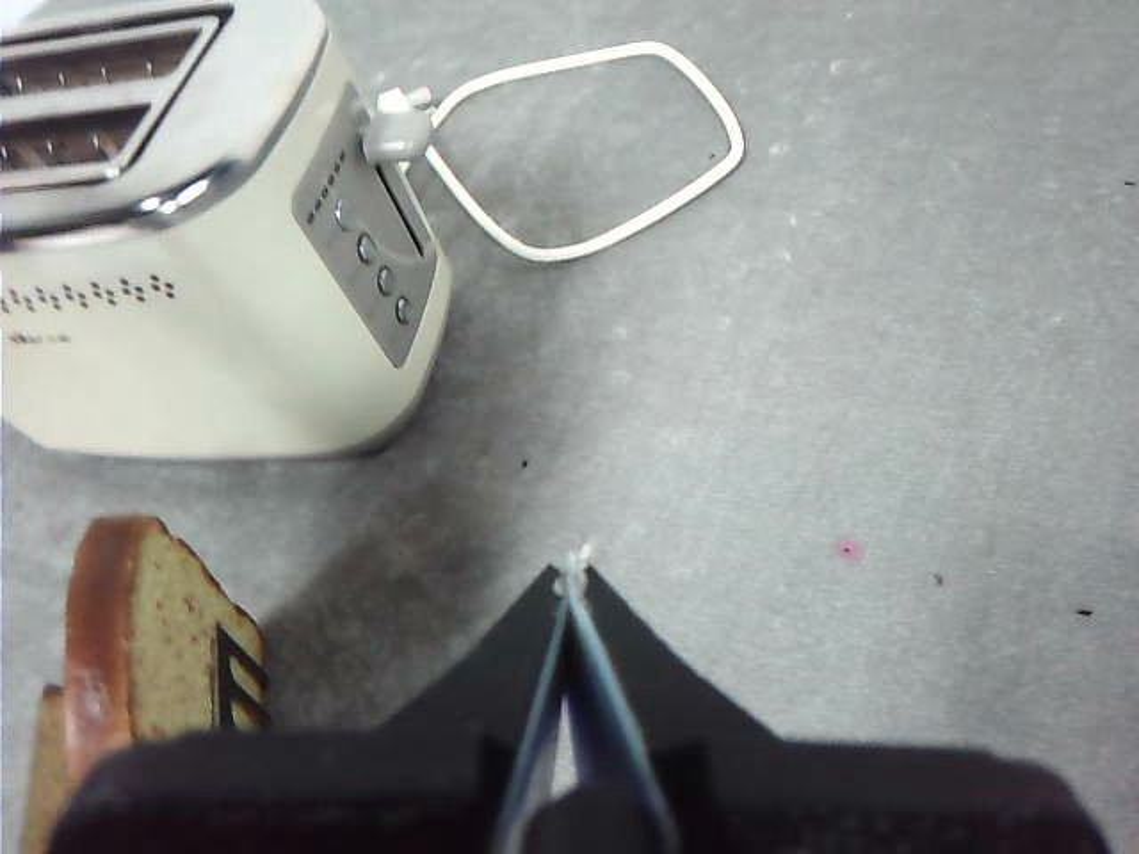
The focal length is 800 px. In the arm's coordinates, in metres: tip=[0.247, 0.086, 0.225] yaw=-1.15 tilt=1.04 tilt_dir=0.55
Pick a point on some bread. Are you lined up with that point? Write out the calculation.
Bread: at (164, 653)
Spot straight below the gripper: (699, 844)
Offset right in the image ≈ -0.166 m
Offset up in the image ≈ 0.041 m
Image right, in the arm's axes = (cos(yaw), sin(yaw)) = (cos(-1.15), sin(-1.15)) = (0.408, -0.913)
Image up, in the arm's axes = (-sin(yaw), cos(yaw)) = (0.913, 0.408)
Move = offset right * image right + offset up * image up = -0.166 * (0.408, -0.913) + 0.041 * (0.913, 0.408) = (-0.030, 0.168) m
Goal = tip + move = (0.247, 0.086) + (-0.030, 0.168) = (0.217, 0.254) m
Distance to move = sqrt((-0.030)^2 + 0.168^2) = 0.171 m
Lined up (within 0.02 m)? 0.171 >= 0.02, so no
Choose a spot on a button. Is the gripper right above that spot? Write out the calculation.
Button: at (365, 248)
Spot straight below the gripper: (699, 844)
Offset right in the image ≈ -0.125 m
Offset up in the image ≈ 0.229 m
Image right, in the arm's axes = (cos(yaw), sin(yaw)) = (cos(-1.15), sin(-1.15)) = (0.408, -0.913)
Image up, in the arm's axes = (-sin(yaw), cos(yaw)) = (0.913, 0.408)
Move = offset right * image right + offset up * image up = -0.125 * (0.408, -0.913) + 0.229 * (0.913, 0.408) = (0.158, 0.208) m
Goal = tip + move = (0.247, 0.086) + (0.158, 0.208) = (0.405, 0.294) m
Distance to move = sqrt(0.158^2 + 0.208^2) = 0.261 m
Lined up (within 0.02 m)? 0.261 >= 0.02, so no
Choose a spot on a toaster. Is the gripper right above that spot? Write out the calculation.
Toaster: at (226, 289)
Spot straight below the gripper: (699, 844)
Offset right in the image ≈ -0.160 m
Offset up in the image ≈ 0.174 m
Image right, in the arm's axes = (cos(yaw), sin(yaw)) = (cos(-1.15), sin(-1.15)) = (0.408, -0.913)
Image up, in the arm's axes = (-sin(yaw), cos(yaw)) = (0.913, 0.408)
Move = offset right * image right + offset up * image up = -0.160 * (0.408, -0.913) + 0.174 * (0.913, 0.408) = (0.094, 0.217) m
Goal = tip + move = (0.247, 0.086) + (0.094, 0.217) = (0.341, 0.303) m
Distance to move = sqrt(0.094^2 + 0.217^2) = 0.236 m
Lined up (within 0.02 m)? 0.236 >= 0.02, so no
